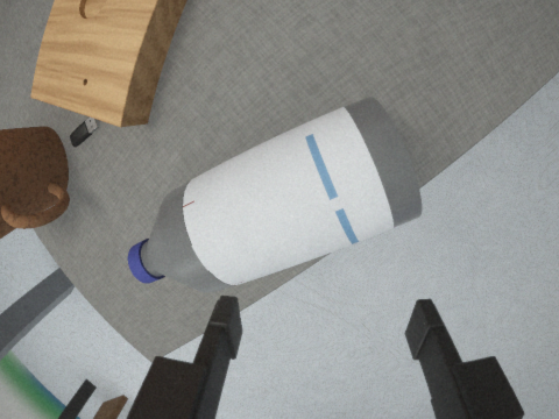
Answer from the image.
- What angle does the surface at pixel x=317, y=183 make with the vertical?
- Approx. 73°.
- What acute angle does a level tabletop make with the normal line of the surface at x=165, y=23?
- Approx. 0°.
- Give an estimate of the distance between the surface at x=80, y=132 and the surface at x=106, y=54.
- Approx. 0.080 m.
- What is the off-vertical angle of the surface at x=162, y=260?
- Approx. 58°.
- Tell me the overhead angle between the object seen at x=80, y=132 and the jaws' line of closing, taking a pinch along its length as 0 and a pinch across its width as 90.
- Approx. 23°.
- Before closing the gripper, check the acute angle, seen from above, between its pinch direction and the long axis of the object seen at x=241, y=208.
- Approx. 26°.
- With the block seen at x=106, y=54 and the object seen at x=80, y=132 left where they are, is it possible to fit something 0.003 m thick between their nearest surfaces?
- Yes.
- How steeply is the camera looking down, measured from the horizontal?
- Approx. 69°.
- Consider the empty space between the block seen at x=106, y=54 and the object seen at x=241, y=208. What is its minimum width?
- Approx. 0.056 m.
